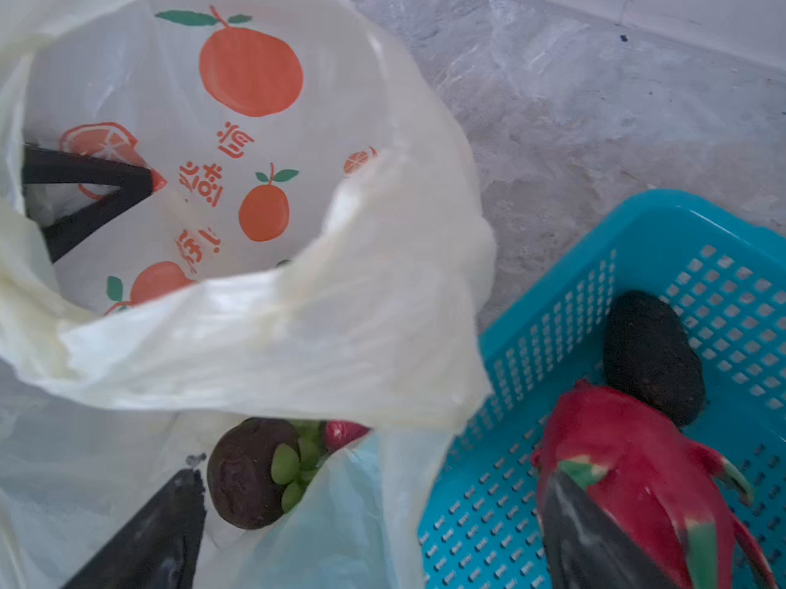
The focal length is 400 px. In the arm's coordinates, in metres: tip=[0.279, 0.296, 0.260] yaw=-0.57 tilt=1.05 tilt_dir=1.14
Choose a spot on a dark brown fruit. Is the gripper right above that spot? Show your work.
Dark brown fruit: pixel (653, 358)
Where the gripper would land: (460, 516)
Offset right in the image: about 0.137 m
Offset up in the image: about 0.082 m
Image right, in the arm's axes = (cos(yaw), sin(yaw)) = (cos(-0.57), sin(-0.57)) = (0.842, -0.540)
Image up, in the arm's axes = (-sin(yaw), cos(yaw)) = (0.540, 0.842)
Move = offset right * image right + offset up * image up = 0.137 * (0.842, -0.540) + 0.082 * (0.540, 0.842) = (0.160, -0.005) m
New position = tip + move = (0.279, 0.296) + (0.160, -0.005) = (0.439, 0.291) m
Distance to move = sqrt(0.160^2 + (-0.005)^2) = 0.160 m
Lined up (within 0.02 m)? 0.160 >= 0.02, so no
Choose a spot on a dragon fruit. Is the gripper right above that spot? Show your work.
Dragon fruit: pixel (628, 464)
Where the gripper would land: (460, 516)
Offset right in the image: about 0.096 m
Offset up in the image: about 0.020 m
Image right, in the arm's axes = (cos(yaw), sin(yaw)) = (cos(-0.57), sin(-0.57)) = (0.842, -0.540)
Image up, in the arm's axes = (-sin(yaw), cos(yaw)) = (0.540, 0.842)
Move = offset right * image right + offset up * image up = 0.096 * (0.842, -0.540) + 0.020 * (0.540, 0.842) = (0.092, -0.035) m
New position = tip + move = (0.279, 0.296) + (0.092, -0.035) = (0.371, 0.261) m
Distance to move = sqrt(0.092^2 + (-0.035)^2) = 0.098 m
Lined up (within 0.02 m)? 0.098 >= 0.02, so no
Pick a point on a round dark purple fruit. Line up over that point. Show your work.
Round dark purple fruit: pixel (249, 474)
Where the gripper would land: (460, 516)
Offset right in the image: about -0.116 m
Offset up in the image: about 0.017 m
Image right, in the arm's axes = (cos(yaw), sin(yaw)) = (cos(-0.57), sin(-0.57)) = (0.842, -0.540)
Image up, in the arm's axes = (-sin(yaw), cos(yaw)) = (0.540, 0.842)
Move = offset right * image right + offset up * image up = -0.116 * (0.842, -0.540) + 0.017 * (0.540, 0.842) = (-0.088, 0.077) m
New position = tip + move = (0.279, 0.296) + (-0.088, 0.077) = (0.191, 0.373) m
Distance to move = sqrt((-0.088)^2 + 0.077^2) = 0.117 m
Already lined up (within 0.02 m)? 0.117 >= 0.02, so no
